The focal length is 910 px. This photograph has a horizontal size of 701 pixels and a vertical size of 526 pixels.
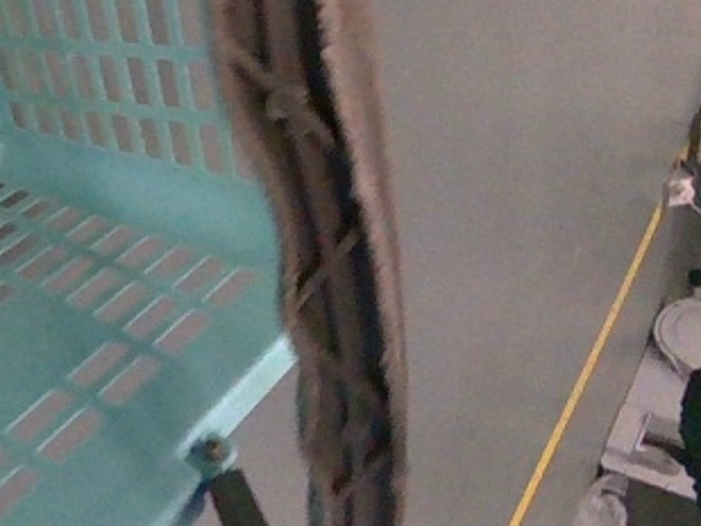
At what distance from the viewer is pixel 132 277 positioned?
36.6cm

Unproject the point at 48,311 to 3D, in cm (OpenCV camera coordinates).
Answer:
(-11.7, 1.8, 35.0)

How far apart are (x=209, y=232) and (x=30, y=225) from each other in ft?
0.281

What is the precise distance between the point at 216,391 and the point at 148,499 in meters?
0.046

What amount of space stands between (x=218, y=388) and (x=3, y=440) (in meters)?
0.074

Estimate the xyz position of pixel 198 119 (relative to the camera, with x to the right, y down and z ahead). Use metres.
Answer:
(-0.057, -0.055, 0.342)

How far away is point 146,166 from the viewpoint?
370mm

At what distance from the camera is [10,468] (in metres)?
0.292

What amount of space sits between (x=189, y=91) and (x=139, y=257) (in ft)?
0.251

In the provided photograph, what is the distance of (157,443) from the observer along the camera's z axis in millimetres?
298

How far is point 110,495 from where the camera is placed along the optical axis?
28.3 cm

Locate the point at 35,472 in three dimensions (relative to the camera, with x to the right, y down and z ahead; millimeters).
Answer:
(-101, 67, 290)

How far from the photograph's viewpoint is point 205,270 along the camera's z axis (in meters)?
0.366

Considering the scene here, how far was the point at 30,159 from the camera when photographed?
0.406 meters

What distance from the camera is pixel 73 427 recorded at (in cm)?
30.6

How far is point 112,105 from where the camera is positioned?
36.2 centimetres

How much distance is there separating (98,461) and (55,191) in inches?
6.17

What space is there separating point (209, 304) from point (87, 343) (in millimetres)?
48
